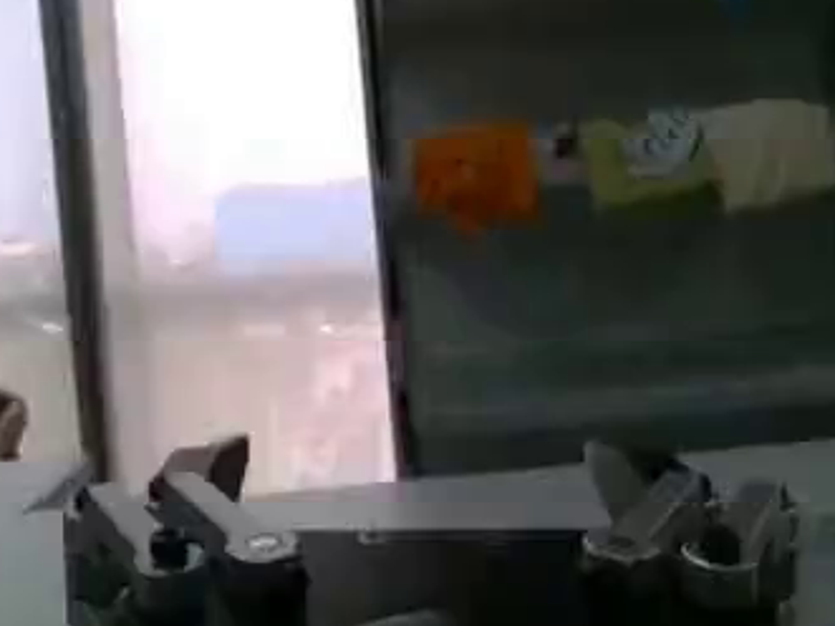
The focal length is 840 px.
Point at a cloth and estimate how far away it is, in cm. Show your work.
Pixel: (773, 145)
Edges: (712, 164), (833, 140)
Span in pixels = sqrt((833 - 712)^2 + (164 - 140)^2) = 123 px
Physical span ≈ 19.4 cm
Depth = focal length * physical span / span in pixels = 840 * 19.4 / 123 = 132.5 cm
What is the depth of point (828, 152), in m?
1.255
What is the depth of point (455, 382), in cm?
143.8
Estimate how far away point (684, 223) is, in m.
1.625
